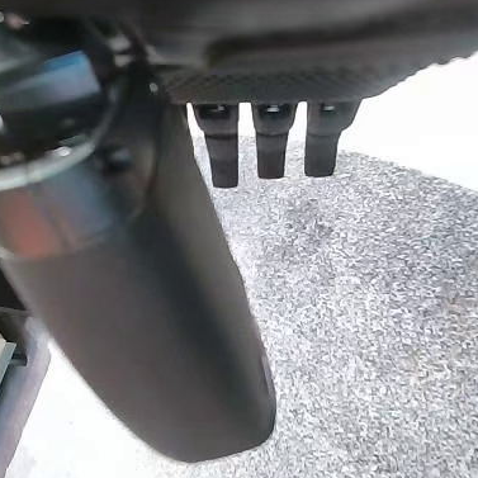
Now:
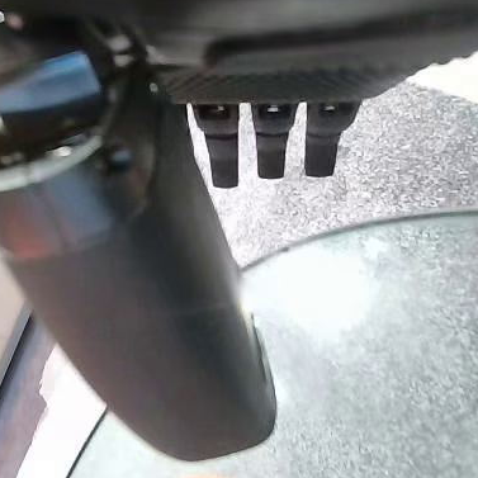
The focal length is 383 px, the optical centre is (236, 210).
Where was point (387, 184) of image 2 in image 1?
[376, 269]
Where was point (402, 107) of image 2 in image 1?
[382, 186]
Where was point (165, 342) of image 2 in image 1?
on the gripper
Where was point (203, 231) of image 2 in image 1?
on the gripper
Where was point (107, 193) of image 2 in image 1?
on the gripper
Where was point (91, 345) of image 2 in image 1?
on the gripper
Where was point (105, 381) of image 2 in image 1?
on the gripper
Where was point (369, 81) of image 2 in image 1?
on the gripper
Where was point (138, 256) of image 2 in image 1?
on the gripper
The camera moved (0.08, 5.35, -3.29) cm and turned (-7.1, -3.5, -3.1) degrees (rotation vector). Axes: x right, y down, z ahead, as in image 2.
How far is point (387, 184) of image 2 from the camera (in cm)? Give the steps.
In image 1: (376, 269)
Lens distortion: small
With the camera's turn undone = (376, 269) rotated by (7.1, 3.5, 3.1) degrees = (399, 230)
Disparity in y = 230 - 184 = 46 px
Pixels from centre = 230 - 210 = 20 px
Depth = (focal length * move down - pixels from centre * move ahead) / disparity = (383 * 5.35 - 20 * (-3.29)) / 46 = (2049.05 - (-65.8)) / 46 = 2114.85 / 46 = 46.0 cm
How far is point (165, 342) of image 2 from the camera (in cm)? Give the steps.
In image 1: it moves with the camera, so can't triangulate
Depth by eye ≈ 7.3 cm
